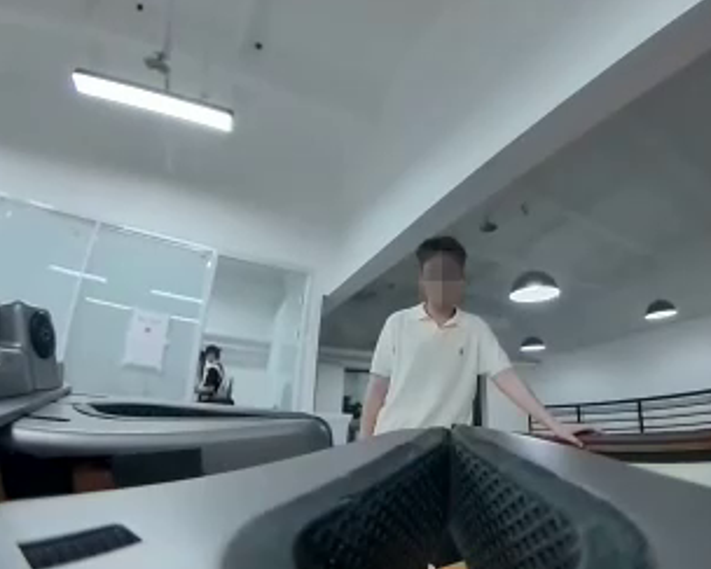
Of the two, point <340, 195> and point <256, 69>, the farther is point <340, 195>.
From the lens, point <127, 300> is about 319 centimeters away.
The distance from point <256, 69> to point <461, 69> is 199 centimeters.
Behind point <461, 69>, at a greater camera distance, sits point <281, 373>, by 223 centimeters.
The distance separating point <398, 118> and point <340, 195> is roughly 166 centimeters.
The depth at point <398, 118> is 297 centimeters.
Looking through the camera, point <698, 87> is about 192 centimeters away.
